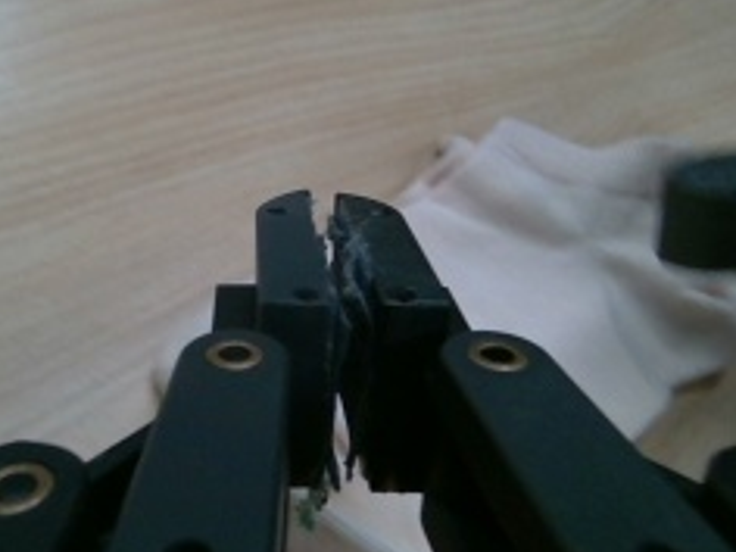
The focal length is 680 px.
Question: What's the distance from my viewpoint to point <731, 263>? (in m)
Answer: ~0.154 m

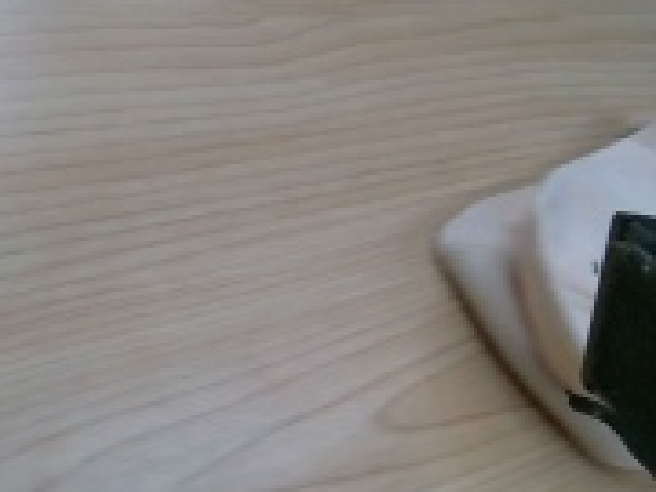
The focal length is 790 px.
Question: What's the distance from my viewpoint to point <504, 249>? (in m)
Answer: ~0.205 m

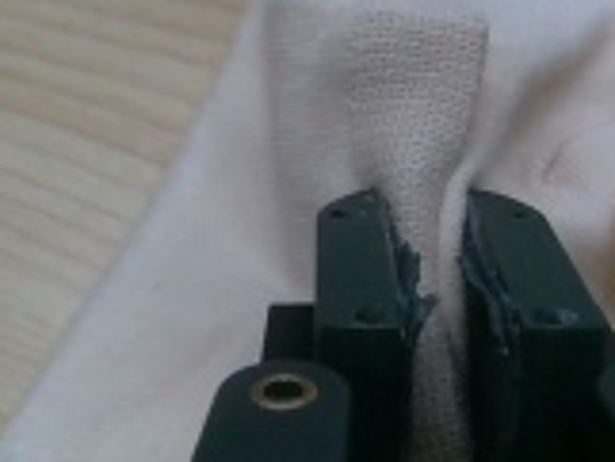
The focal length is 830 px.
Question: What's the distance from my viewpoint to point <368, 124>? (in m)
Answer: ~0.104 m

